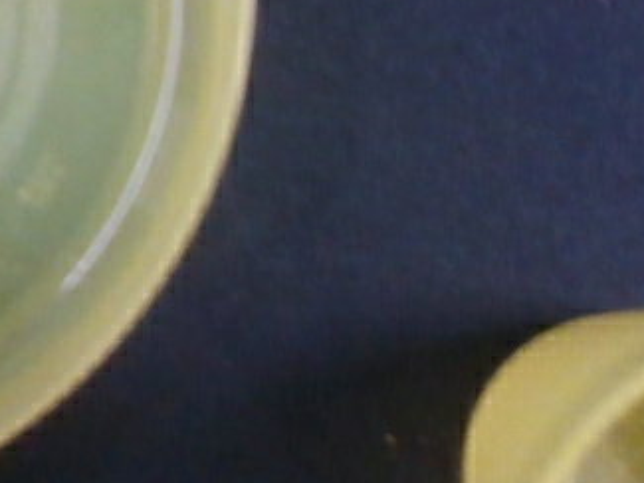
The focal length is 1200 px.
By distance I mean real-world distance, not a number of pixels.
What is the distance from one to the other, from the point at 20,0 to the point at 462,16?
0.080 m

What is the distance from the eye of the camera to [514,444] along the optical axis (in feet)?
0.559

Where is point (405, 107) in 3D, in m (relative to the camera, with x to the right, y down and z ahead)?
(0.015, -0.024, 0.220)

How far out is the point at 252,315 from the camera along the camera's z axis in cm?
22.0

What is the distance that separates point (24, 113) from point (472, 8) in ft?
0.274

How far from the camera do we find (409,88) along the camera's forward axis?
0.219 meters

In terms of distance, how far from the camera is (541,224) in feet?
0.729

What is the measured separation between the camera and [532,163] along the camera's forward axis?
0.727 feet

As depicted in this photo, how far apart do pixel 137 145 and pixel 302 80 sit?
32 millimetres

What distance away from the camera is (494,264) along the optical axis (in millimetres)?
222

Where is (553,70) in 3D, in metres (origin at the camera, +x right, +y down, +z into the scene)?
(0.042, -0.031, 0.221)

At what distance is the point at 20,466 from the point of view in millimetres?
220

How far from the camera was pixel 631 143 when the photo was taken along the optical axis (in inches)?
8.75

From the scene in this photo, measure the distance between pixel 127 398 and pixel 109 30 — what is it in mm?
67

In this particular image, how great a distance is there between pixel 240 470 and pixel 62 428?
0.033 meters

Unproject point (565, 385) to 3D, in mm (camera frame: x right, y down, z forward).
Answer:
(33, 19, 167)

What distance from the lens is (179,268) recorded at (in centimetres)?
21.9

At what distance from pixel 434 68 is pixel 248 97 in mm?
34
